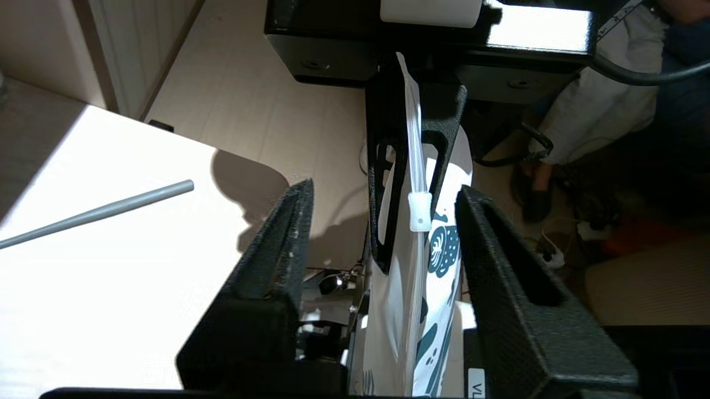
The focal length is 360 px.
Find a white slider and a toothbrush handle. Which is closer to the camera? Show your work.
White slider: pixel (420, 210), depth ≈ 10.6 cm
Toothbrush handle: pixel (100, 213), depth ≈ 30.2 cm
Depths: 10.6 < 30.2
Closer: white slider
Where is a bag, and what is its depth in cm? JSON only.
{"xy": [438, 288], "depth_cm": 16.0}
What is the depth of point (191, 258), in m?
0.32
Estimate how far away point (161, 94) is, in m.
1.19
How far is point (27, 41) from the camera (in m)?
0.28
